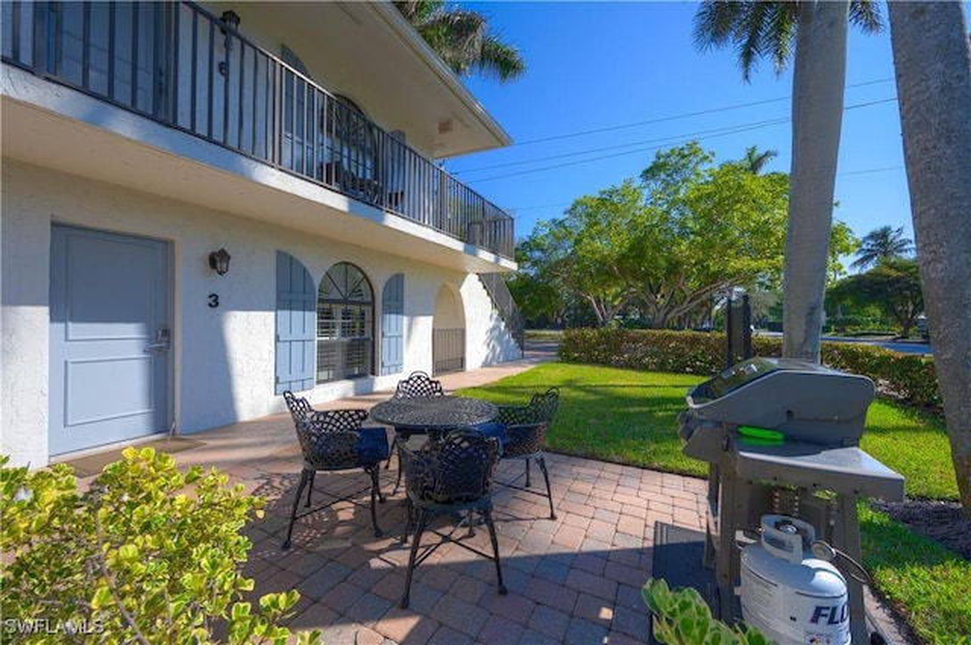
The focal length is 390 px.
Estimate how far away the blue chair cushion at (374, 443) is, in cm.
312.5
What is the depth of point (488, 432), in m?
3.31
